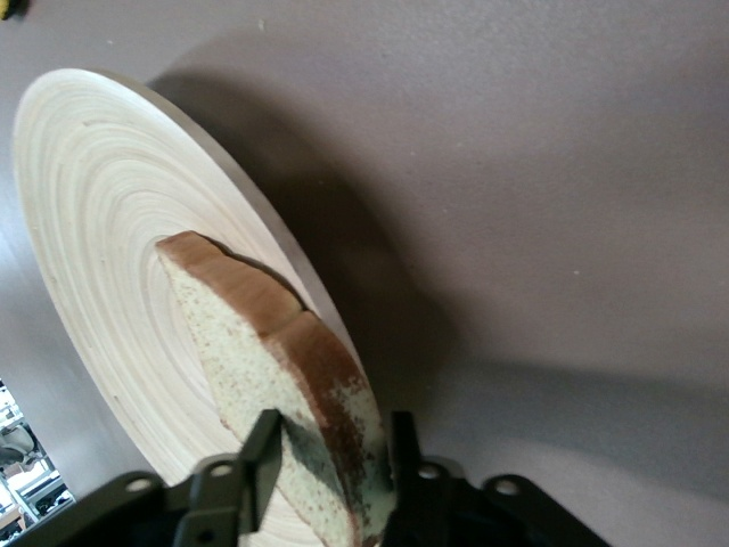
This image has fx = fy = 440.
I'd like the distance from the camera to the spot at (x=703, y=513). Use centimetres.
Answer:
13.2 centimetres.
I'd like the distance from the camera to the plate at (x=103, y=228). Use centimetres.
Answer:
27.1 centimetres.
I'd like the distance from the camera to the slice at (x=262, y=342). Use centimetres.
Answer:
13.7 centimetres.
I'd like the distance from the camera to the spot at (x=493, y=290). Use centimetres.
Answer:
14.5 centimetres.
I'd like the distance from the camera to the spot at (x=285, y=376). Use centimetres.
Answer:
13.3 centimetres.
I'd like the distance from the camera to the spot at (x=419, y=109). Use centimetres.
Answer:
13.6 centimetres.
